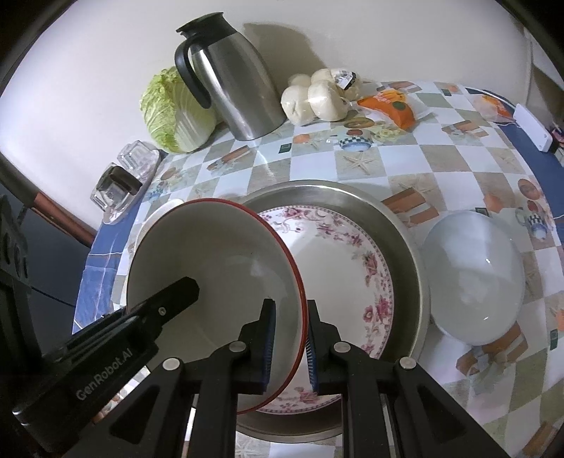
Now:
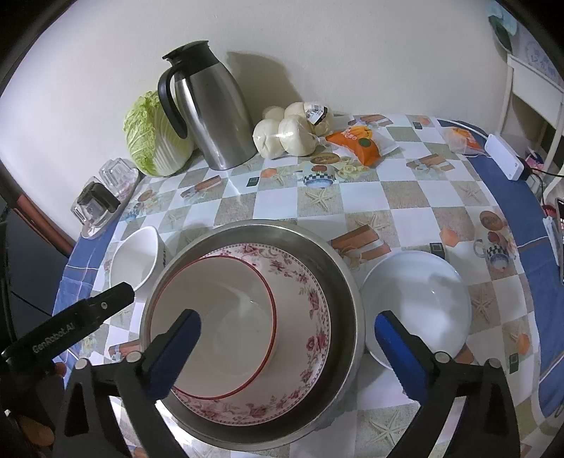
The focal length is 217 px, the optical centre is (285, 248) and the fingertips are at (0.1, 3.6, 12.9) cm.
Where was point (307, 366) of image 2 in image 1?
[365, 341]
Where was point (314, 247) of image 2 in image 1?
[366, 207]
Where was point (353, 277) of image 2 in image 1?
[412, 237]
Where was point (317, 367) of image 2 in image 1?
[380, 340]
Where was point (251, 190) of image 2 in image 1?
[284, 157]
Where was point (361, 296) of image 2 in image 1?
[422, 257]
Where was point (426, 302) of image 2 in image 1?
[482, 269]
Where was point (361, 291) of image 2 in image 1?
[421, 252]
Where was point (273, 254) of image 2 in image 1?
[321, 216]
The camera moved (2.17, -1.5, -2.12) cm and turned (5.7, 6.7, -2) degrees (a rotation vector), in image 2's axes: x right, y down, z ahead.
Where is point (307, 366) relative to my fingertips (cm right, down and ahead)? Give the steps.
In image 1: (365, 341)
Lens distortion: too large to triangulate
Depth: about 16.1 cm
Right of the camera: about 1.8 cm
Down from the camera: about 9.9 cm
From the fingertips = (right, down, depth) - fingertips = (1.8, 9.9, 16.1) - (0.1, 3.6, 12.9) = (1.7, 6.3, 3.2) cm
Is that point where the fingertips would close? no
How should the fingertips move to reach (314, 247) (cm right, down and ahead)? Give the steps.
In image 1: (366, 207)
Lens distortion: too large to triangulate
Depth: about 20.6 cm
Right of the camera = (x - centre x) * depth / focal length = (314 - 285) * 20.6 / 217 = 2.8 cm
Down from the camera = (y - centre y) * depth / focal length = (247 - 248) * 20.6 / 217 = -0.1 cm
From the fingertips = (right, down, depth) - fingertips = (2.8, -0.1, 20.6) - (0.1, 3.6, 12.9) = (2.7, -3.7, 7.7) cm
Is that point where the fingertips would close? no
